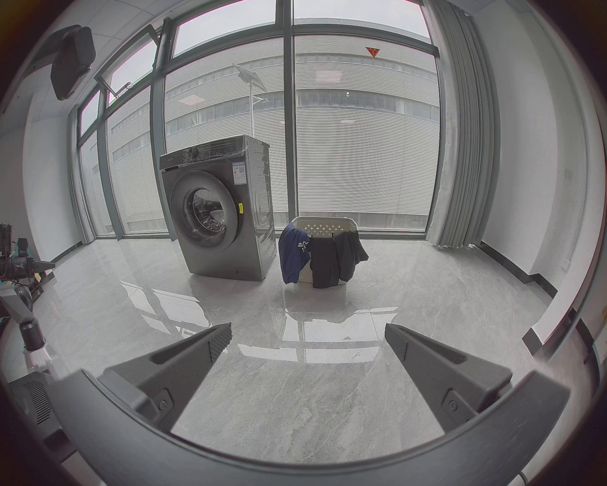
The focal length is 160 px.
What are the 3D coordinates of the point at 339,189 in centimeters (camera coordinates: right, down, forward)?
(33.2, -51.1, 150.5)

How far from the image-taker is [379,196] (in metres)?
1.51

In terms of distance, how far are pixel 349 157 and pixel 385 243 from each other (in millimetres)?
881

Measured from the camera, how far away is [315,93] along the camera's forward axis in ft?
3.70

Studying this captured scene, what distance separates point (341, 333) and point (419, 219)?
5.133 feet

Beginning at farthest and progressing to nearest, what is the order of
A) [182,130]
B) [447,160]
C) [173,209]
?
[182,130], [447,160], [173,209]

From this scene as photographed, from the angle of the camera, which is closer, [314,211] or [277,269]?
[277,269]

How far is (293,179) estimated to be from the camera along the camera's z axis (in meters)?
1.34

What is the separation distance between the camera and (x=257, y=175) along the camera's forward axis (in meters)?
0.86

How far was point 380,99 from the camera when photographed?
3.613ft

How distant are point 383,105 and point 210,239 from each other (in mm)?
1778

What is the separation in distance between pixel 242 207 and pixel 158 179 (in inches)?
58.89

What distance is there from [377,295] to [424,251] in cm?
85.4

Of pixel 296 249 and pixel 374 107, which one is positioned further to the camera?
pixel 374 107

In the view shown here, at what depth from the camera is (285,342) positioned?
64.6 centimetres

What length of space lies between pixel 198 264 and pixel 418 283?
1489 mm

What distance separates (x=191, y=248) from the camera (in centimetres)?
96.1

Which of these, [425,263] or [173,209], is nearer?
[173,209]

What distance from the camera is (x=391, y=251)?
1360mm

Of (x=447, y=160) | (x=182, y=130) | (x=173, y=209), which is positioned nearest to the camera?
(x=173, y=209)

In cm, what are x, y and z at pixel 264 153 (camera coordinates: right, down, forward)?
(-24.8, -56.5, 94.8)

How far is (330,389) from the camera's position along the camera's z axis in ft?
1.50

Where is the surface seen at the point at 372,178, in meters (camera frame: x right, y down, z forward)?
(0.646, -0.612, 1.435)
